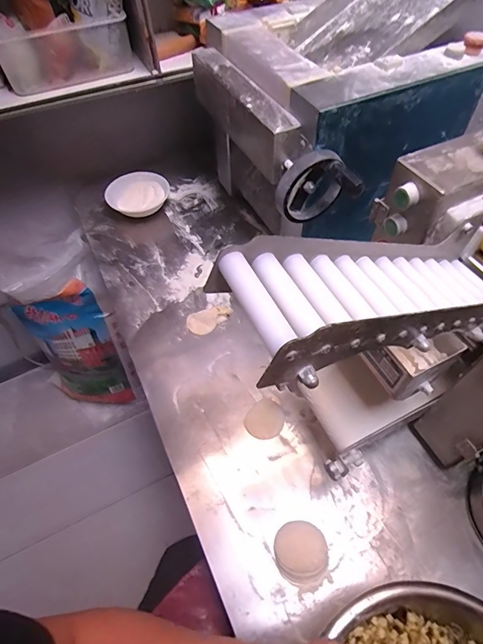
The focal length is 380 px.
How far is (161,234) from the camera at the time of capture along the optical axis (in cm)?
100.8

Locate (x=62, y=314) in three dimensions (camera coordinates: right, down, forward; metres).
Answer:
(-0.573, -0.025, 1.217)

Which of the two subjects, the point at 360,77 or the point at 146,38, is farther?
the point at 146,38

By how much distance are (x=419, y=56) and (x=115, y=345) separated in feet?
3.669

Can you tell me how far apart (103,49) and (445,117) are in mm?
673

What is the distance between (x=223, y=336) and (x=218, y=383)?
11.1cm

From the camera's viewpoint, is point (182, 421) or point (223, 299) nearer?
point (182, 421)

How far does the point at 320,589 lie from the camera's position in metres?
0.556

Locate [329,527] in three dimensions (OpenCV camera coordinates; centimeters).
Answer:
(14.0, 32.4, 59.9)

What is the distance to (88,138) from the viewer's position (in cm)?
91.8

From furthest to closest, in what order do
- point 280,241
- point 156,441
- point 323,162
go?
1. point 156,441
2. point 323,162
3. point 280,241

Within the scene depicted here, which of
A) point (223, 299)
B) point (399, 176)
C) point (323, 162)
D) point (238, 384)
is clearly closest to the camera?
point (399, 176)

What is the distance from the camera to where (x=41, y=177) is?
0.977m

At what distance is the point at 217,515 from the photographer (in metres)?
0.615

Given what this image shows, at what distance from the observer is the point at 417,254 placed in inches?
17.44

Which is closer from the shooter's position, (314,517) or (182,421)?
(314,517)

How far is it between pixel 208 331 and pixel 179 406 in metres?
0.179

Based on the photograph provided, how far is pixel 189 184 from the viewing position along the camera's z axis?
3.585ft

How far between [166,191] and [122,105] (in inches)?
8.89

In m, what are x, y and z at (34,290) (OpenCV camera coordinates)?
(-0.572, -0.088, 1.050)

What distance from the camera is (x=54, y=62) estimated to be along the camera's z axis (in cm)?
75.9

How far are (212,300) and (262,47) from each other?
49.4cm

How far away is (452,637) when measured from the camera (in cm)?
48.3
